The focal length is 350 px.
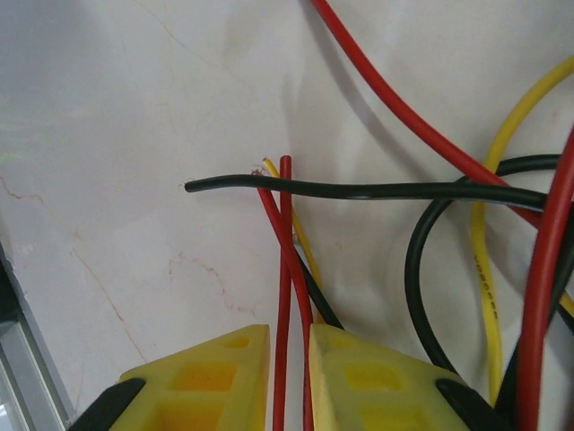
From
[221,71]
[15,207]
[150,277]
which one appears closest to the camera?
[221,71]

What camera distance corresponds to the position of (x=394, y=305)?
0.295 ft

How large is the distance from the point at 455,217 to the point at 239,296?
0.218 feet

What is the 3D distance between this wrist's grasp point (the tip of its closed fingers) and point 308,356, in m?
0.009

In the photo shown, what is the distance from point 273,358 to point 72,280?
0.099m

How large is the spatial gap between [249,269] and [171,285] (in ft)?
0.111

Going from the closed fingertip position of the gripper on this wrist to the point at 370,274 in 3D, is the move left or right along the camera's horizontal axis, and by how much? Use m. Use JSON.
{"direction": "right", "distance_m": 0.021}

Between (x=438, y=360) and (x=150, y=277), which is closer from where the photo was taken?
(x=438, y=360)

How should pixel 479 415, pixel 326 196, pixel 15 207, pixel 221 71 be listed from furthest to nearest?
pixel 15 207, pixel 221 71, pixel 326 196, pixel 479 415

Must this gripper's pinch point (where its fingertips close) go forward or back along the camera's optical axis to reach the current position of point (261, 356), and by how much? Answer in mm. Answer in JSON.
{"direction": "back", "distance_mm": 19}

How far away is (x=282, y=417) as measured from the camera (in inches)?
4.12

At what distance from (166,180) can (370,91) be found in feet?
0.240

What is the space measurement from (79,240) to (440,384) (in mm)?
142

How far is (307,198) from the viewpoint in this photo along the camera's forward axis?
9.8cm

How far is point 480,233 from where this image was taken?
77 millimetres

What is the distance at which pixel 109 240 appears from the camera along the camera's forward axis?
0.448 feet

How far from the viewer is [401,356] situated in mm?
73

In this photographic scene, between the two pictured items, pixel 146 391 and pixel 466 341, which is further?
pixel 466 341

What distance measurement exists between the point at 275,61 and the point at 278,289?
66 millimetres

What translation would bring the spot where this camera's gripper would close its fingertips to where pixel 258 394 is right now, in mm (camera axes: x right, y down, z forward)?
(-7, 1, -25)

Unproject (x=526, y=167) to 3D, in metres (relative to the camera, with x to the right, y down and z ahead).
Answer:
(0.050, -0.010, 0.073)

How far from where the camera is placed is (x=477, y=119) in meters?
0.079

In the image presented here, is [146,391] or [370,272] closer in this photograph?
[146,391]

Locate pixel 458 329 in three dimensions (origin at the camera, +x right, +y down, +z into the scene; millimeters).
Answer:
(41, 27, 83)

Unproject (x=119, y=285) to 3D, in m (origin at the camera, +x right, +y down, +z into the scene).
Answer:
(-0.064, 0.027, 0.136)

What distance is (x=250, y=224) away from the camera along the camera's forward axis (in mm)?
107

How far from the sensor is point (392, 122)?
3.41 inches
